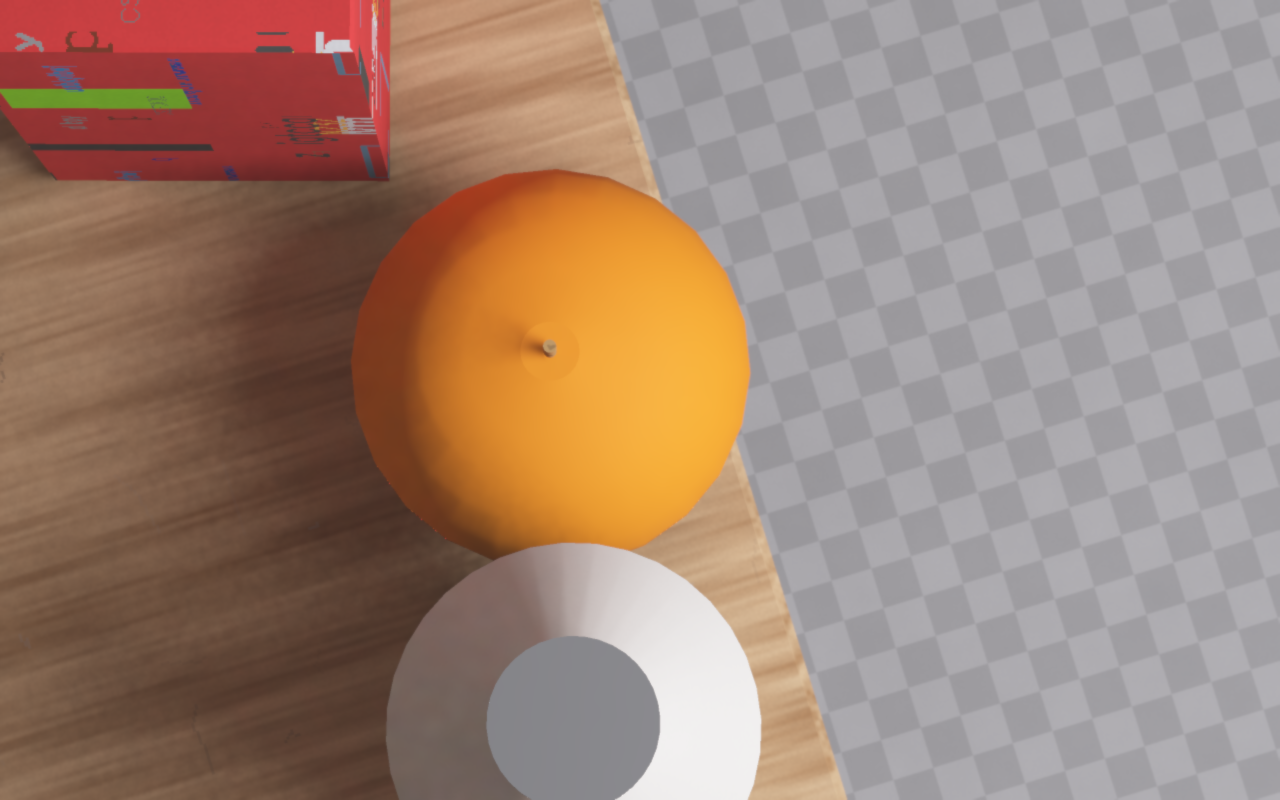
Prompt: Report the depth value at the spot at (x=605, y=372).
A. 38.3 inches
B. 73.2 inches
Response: A.

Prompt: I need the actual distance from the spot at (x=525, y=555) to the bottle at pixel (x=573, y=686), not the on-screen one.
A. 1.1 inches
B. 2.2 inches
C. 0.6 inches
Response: B.

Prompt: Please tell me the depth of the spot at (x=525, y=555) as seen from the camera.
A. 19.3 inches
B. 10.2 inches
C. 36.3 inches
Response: C.

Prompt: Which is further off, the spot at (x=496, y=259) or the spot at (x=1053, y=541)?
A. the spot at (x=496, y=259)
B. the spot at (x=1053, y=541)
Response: B.

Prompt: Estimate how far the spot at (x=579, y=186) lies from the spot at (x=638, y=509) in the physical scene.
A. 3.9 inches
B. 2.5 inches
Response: B.

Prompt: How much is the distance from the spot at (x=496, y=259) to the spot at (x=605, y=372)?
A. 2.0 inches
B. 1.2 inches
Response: B.

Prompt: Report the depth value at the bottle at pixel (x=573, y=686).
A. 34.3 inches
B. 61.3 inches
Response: A.

